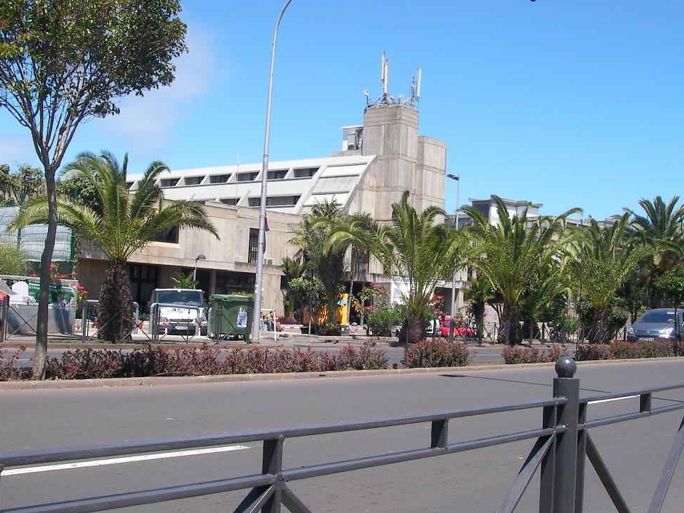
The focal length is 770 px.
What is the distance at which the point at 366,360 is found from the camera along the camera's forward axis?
16418mm

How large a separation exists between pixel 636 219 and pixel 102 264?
97.1ft

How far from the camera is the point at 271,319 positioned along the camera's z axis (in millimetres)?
32558

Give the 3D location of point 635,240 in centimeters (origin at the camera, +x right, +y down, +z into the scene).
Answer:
(1388, -75, 3656)

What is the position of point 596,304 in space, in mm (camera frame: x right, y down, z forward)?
(9269, 1744, 28128)

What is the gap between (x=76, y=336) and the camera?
73.3 ft

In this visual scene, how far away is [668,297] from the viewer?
41.0 m

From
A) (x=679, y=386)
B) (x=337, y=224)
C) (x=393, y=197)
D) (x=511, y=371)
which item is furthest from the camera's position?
(x=393, y=197)

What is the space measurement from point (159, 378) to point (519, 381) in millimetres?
7903

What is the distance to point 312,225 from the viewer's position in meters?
33.7

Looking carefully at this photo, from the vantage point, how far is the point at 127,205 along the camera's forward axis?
70.2 feet

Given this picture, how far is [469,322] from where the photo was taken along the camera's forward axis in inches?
1619

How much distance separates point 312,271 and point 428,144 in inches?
770

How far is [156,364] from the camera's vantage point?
12978mm

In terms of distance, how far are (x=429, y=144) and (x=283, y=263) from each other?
19690 mm

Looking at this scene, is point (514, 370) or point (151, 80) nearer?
point (151, 80)

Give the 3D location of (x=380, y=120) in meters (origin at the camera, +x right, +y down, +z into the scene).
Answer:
(2.76, -9.63, 54.86)

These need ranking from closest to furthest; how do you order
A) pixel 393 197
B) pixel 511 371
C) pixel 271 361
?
pixel 271 361, pixel 511 371, pixel 393 197

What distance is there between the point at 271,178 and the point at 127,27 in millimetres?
49661

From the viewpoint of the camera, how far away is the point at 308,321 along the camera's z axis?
40.7m

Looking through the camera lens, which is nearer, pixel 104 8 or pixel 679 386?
pixel 679 386

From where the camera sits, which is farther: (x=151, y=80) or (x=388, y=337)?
(x=388, y=337)

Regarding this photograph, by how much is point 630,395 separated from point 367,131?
52.1 meters
